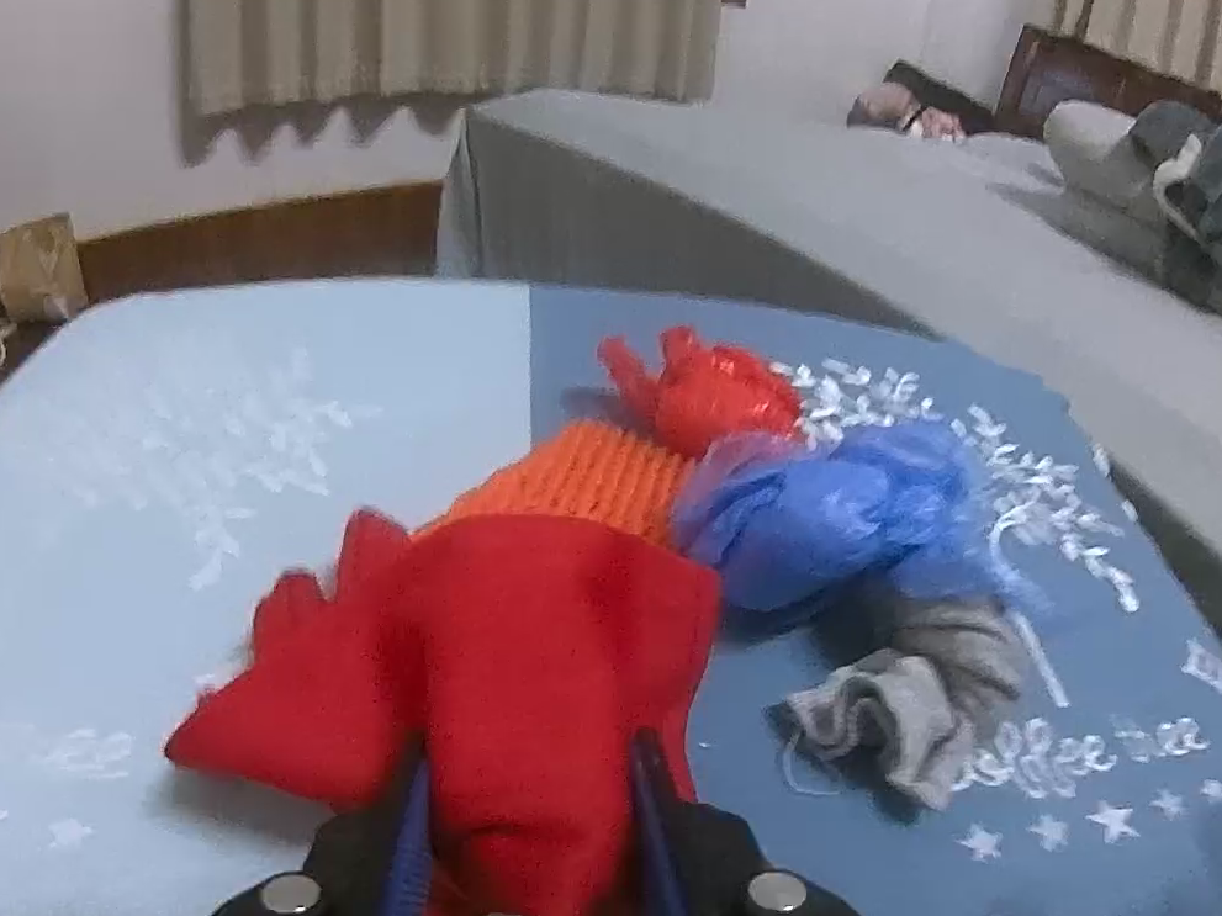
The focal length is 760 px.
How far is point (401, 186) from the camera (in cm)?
187.6
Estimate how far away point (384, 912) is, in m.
0.076
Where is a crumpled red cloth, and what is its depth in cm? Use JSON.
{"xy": [532, 618], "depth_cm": 11.7}
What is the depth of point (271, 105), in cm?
160.8
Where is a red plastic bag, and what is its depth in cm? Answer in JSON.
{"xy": [710, 390], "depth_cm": 25.5}
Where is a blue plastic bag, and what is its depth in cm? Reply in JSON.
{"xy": [840, 507], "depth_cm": 18.3}
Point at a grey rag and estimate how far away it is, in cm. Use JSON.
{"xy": [914, 692], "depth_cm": 16.7}
